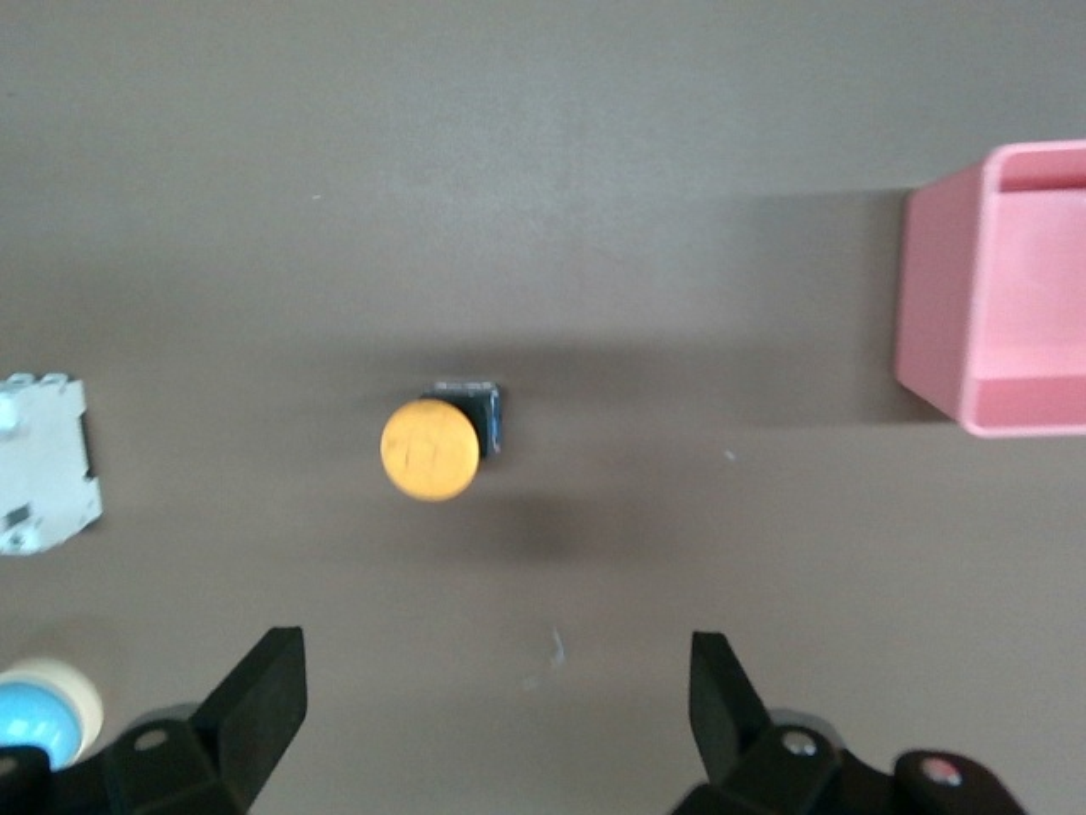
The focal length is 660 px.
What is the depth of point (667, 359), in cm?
32.4
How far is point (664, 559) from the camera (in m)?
0.346
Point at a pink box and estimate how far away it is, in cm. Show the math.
Location: (968, 292)
Opposite edges: (990, 153), (990, 435)
Span in the image = 435 - 153 = 282 px
Real span ≈ 10.9 cm
Distance from the camera = focal length * real span / span in the image = 660 * 10.9 / 282 = 25.5 cm
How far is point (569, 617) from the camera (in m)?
0.355
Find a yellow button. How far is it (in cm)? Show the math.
Location: (428, 440)
Opposite edges: (430, 399), (430, 500)
Span in the image = 500 - 399 = 101 px
Real span ≈ 3.9 cm
Distance from the camera = focal length * real span / span in the image = 660 * 3.9 / 101 = 25.5 cm
